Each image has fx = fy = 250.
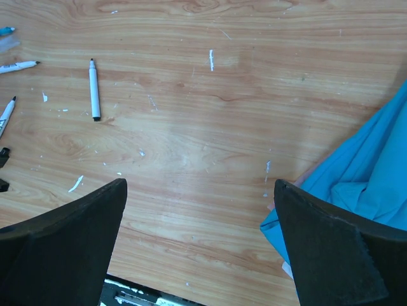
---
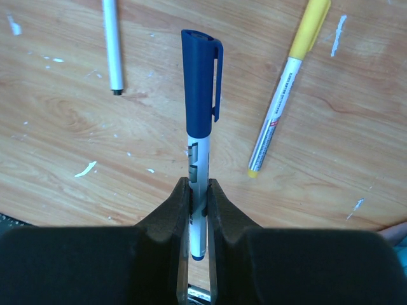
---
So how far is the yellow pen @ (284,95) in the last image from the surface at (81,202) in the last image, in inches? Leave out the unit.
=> 9.3
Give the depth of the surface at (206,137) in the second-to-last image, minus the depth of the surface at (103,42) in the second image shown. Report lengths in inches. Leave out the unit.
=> 4.0
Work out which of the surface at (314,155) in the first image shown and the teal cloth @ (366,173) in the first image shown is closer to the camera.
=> teal cloth @ (366,173) in the first image shown
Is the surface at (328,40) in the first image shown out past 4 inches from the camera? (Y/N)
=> Y
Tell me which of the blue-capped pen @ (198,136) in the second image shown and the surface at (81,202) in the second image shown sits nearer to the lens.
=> blue-capped pen @ (198,136) in the second image shown
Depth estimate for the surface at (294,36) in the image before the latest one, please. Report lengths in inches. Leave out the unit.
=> 10.8
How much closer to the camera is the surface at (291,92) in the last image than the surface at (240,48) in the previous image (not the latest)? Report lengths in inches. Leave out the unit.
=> 4.0
